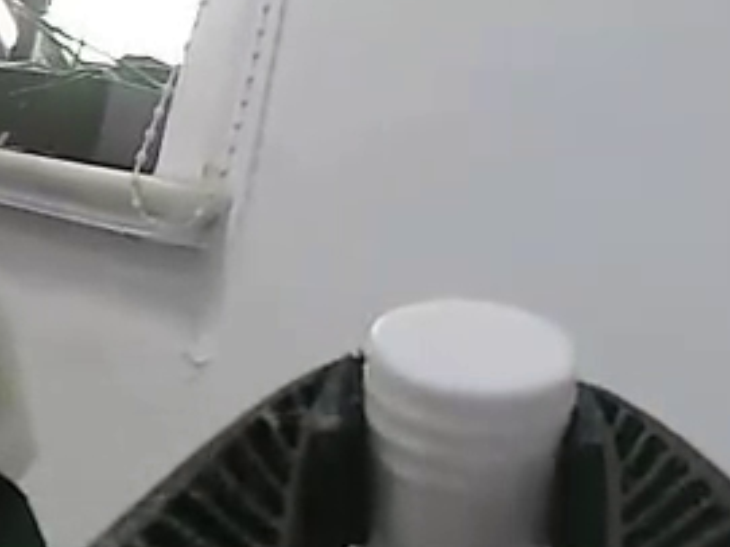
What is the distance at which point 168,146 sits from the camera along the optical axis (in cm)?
68.6

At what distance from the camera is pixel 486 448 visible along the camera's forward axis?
119mm

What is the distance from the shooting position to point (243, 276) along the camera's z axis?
25.31 inches

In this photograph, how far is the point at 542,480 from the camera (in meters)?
0.123

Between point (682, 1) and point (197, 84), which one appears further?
point (197, 84)

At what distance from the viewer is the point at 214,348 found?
0.653 meters

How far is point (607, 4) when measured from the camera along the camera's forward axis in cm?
51.4

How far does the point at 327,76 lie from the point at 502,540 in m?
0.510

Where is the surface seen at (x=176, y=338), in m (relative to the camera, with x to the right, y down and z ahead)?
(-0.098, 0.033, 0.670)

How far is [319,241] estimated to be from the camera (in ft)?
2.010

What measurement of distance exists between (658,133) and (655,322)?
0.079 m

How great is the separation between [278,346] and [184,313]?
7.0 centimetres

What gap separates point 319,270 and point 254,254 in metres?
0.045

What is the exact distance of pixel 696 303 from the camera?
480mm

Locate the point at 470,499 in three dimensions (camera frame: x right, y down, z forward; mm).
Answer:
(10, 22, 122)

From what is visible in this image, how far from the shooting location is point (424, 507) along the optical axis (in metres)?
0.123

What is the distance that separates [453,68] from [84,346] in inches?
11.09

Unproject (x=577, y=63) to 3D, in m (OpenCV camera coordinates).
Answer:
(0.093, -0.092, 0.522)

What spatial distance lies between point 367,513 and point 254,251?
20.35 inches

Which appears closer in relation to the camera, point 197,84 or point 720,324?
point 720,324
